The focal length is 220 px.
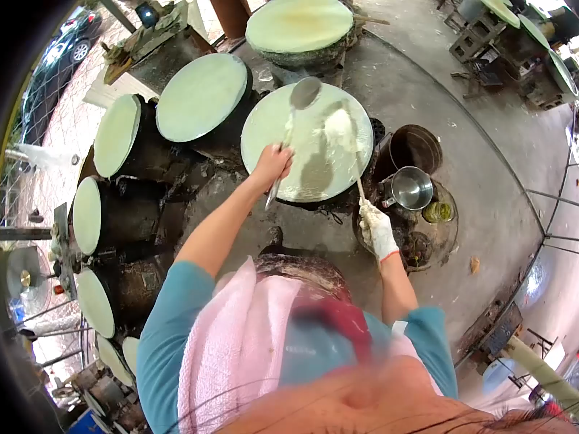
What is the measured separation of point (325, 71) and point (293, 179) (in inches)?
21.43

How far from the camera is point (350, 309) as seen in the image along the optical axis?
34.3 centimetres

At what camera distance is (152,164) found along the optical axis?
2.897ft

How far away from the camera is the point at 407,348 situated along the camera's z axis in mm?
220

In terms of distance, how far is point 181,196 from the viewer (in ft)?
4.25

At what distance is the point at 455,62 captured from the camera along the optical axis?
1.20 m

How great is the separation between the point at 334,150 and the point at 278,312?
0.48m

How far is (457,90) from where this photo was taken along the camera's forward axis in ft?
3.98

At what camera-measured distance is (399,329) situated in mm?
246

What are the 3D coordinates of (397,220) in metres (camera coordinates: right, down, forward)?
(0.362, 0.008, 0.688)

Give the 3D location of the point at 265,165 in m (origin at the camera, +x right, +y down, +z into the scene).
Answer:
(-0.048, -0.100, 0.424)

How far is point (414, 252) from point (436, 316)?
381mm

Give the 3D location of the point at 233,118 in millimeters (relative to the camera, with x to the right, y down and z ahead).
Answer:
(-195, -323, 668)

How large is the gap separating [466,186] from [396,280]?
127.1 cm

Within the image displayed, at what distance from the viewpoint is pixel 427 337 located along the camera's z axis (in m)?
0.28

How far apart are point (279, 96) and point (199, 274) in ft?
1.84

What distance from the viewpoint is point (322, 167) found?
1.996 feet
